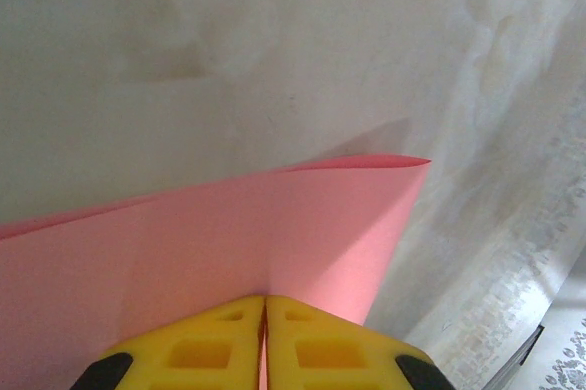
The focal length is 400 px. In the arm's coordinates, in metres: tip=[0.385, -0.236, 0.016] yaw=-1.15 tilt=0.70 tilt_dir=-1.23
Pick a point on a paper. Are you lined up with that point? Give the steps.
Paper: at (44, 292)
Spot straight below the gripper: (260, 311)
Gap right in the picture ≈ -0.040 m
Gap up in the picture ≈ 0.033 m
Picture right, in the arm's axes = (cos(yaw), sin(yaw)) = (cos(-1.15), sin(-1.15)) = (0.408, -0.913)
Picture up, in the arm's axes = (-sin(yaw), cos(yaw)) = (0.913, 0.408)
Move = gap right · picture right + gap up · picture up = -0.040 · (0.408, -0.913) + 0.033 · (0.913, 0.408) = (0.014, 0.050) m
Target = tip + move = (0.385, -0.236) + (0.014, 0.050) = (0.399, -0.186) m
Length of the move = √(0.014² + 0.050²) = 0.052 m
Lined up (within 0.02 m)? 0.052 ≥ 0.02, so no
